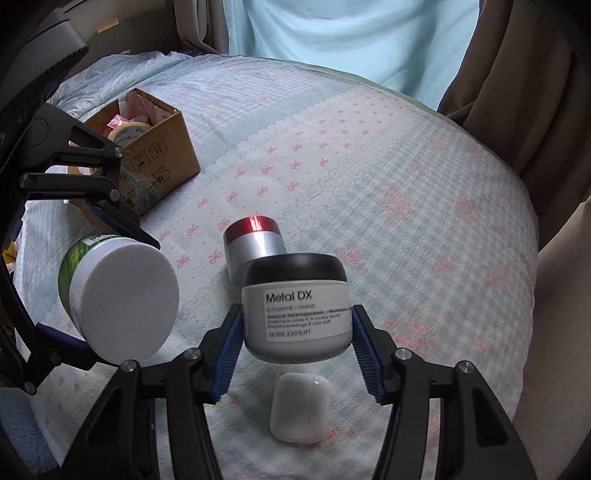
Query: So how far away from us is the spot at (391,375) in this picture? [millimeters] Answer in JSON.
Result: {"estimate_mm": 66}
Query: Which one is farther, camera-wise: the spot at (236,127) or the spot at (204,187)? Answer in JSON.
Result: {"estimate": "spot at (236,127)"}
Query: If I drew a straight line from the spot at (391,375) to the spot at (240,116), how long would it be? [millimeters] Answer in JSON.
Result: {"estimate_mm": 427}
